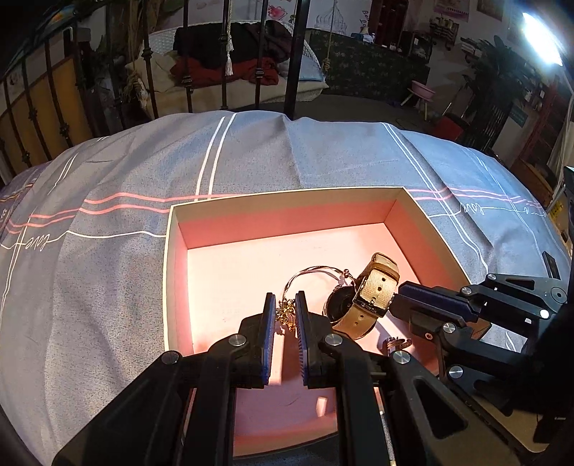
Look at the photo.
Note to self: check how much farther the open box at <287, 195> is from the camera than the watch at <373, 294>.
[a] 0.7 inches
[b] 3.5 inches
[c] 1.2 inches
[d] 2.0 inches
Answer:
d
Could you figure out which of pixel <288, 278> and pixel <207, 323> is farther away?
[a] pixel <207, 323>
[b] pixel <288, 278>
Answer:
b
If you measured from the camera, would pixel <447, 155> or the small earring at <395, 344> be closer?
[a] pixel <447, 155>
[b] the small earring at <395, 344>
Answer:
b
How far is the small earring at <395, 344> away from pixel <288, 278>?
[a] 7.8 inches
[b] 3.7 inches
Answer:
b
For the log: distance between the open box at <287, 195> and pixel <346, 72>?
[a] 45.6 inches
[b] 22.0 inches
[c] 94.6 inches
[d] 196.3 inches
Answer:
c
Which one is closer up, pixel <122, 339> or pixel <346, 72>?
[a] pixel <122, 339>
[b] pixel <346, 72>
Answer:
a
